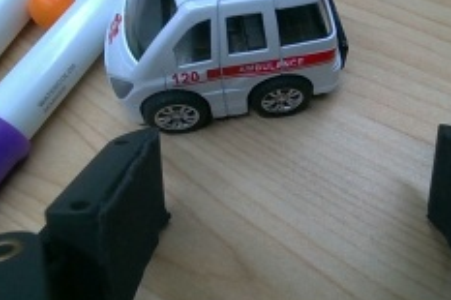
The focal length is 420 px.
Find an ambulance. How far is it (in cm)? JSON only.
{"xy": [227, 18], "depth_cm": 8.8}
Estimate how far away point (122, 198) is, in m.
0.067
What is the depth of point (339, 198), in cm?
10.5
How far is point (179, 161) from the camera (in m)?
0.110
